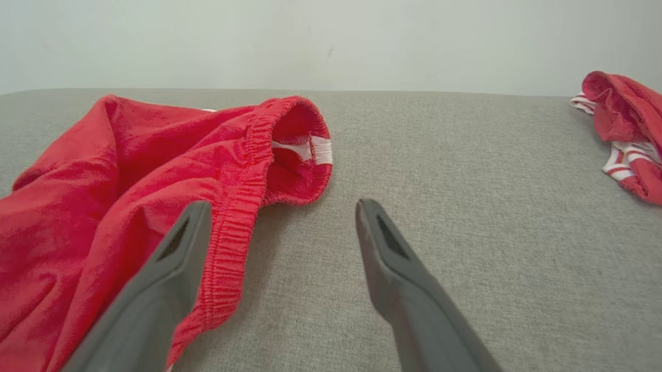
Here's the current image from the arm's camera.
**I want to know how far the point at (497, 294) is from the camera.**
19.1 cm

**What distance separates the point at (309, 178) from the camera?**
24.7 cm

**Ranking the point at (604, 187) and the point at (457, 329) by distance from the camera, which comes out farther?**
the point at (604, 187)

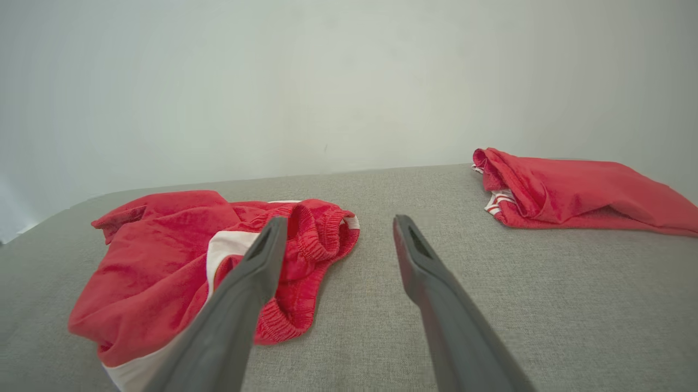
**I want to know how far the point at (77, 328) is from the camera.**
16.7 cm

**What distance separates the point at (585, 53) from the camera?**
49.1 cm

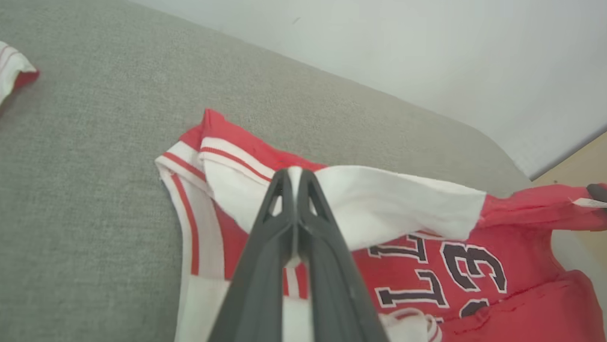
**I want to know how far the point at (239, 186) is from the camera.**
17.1 cm

**What distance separates the point at (153, 280) from the camera?**
13.3 cm

